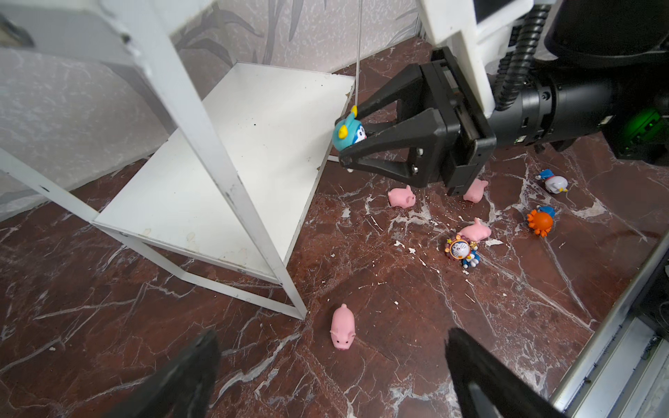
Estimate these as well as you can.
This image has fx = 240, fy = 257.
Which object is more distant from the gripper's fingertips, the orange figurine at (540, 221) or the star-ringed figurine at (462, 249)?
the orange figurine
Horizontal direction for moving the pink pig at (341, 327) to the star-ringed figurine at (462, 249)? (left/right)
right
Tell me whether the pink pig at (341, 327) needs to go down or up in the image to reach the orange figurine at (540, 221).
up
